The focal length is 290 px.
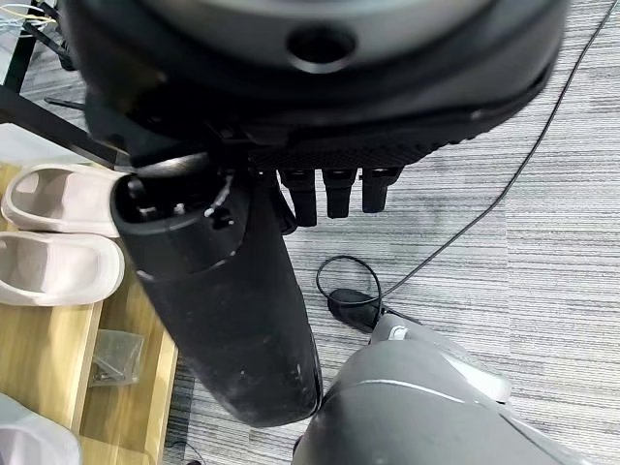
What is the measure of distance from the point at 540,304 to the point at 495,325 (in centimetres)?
8.5

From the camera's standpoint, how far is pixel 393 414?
8.2cm

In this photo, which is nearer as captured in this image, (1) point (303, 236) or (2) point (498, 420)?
(2) point (498, 420)

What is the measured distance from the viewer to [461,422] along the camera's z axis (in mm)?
77

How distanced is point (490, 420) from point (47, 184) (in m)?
0.523

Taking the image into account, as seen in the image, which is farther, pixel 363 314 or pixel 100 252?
pixel 363 314

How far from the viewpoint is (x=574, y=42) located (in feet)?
1.843

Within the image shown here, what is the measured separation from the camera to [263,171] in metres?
0.074

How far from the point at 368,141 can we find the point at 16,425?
526mm

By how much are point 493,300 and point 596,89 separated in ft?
1.462

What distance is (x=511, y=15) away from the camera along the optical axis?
0.040 m

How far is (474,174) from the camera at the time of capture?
1.911ft

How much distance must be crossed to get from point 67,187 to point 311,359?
43.5cm

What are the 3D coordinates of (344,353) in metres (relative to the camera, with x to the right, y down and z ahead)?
(0.068, 0.225, 0.583)

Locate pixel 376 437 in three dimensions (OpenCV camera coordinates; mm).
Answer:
(17, 50, 75)

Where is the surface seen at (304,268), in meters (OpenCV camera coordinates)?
(-0.013, 0.061, 0.632)

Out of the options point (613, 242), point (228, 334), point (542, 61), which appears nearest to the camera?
point (542, 61)

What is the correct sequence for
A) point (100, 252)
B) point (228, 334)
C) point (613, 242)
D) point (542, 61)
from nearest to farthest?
point (542, 61) → point (228, 334) → point (100, 252) → point (613, 242)

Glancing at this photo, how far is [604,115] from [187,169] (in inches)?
30.43

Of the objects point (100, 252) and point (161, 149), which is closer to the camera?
point (161, 149)

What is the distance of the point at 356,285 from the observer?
602mm

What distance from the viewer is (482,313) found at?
54.3cm

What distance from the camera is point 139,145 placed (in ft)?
0.199
